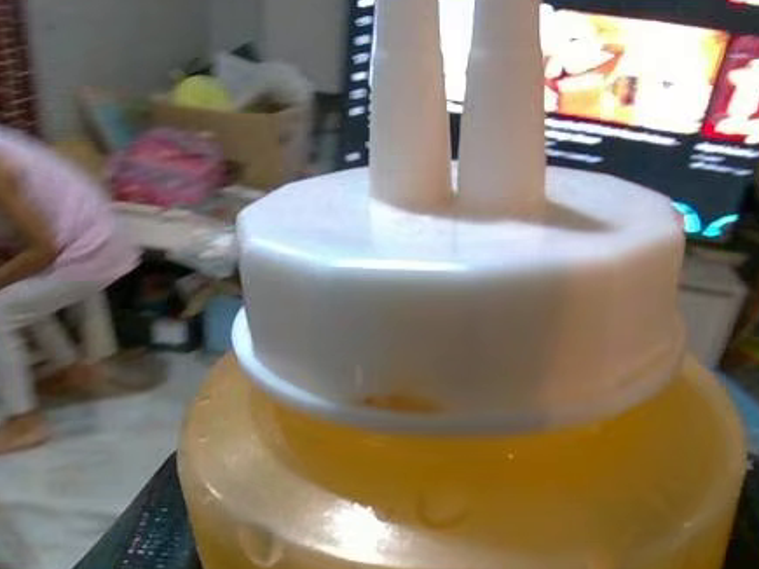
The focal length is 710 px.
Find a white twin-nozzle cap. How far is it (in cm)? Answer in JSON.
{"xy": [501, 301], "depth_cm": 6.1}
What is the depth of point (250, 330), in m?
0.064
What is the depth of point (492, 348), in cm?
6.2
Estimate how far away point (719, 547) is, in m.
0.062
